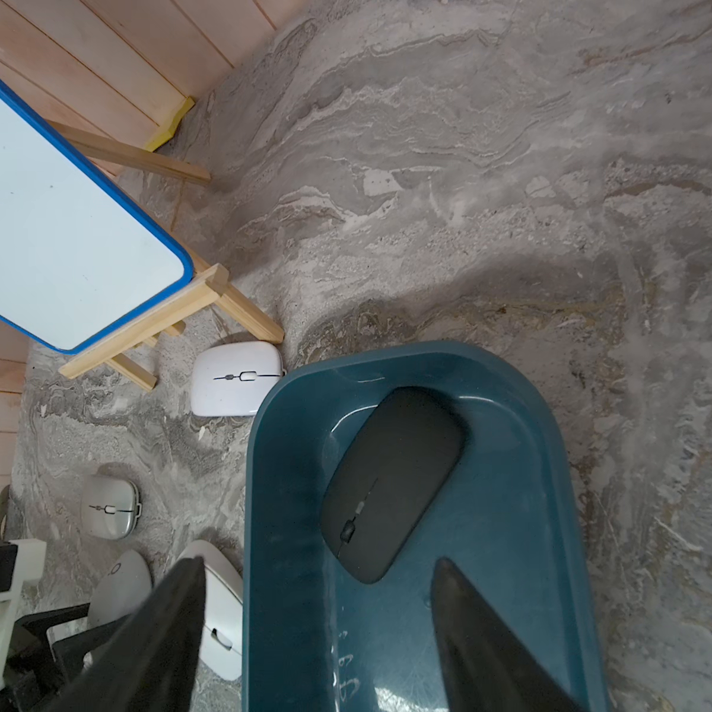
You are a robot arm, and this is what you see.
The wooden easel located at (211,290) and the white mouse located at (112,508): which is further from the camera?
1) the wooden easel
2) the white mouse
Answer: 2) the white mouse
To pick up the grey mouse located at (405,451), how wide is it across?
1) 6 cm
2) 11 cm
3) 23 cm
Answer: 1) 6 cm
What does the grey mouse located at (405,451) measure lengthwise?
1) 11 cm
2) 6 cm
Answer: 1) 11 cm
Estimate the distance from the camera to the grey mouse located at (405,451).
1) 11 cm
2) 23 cm
3) 49 cm
Answer: 2) 23 cm
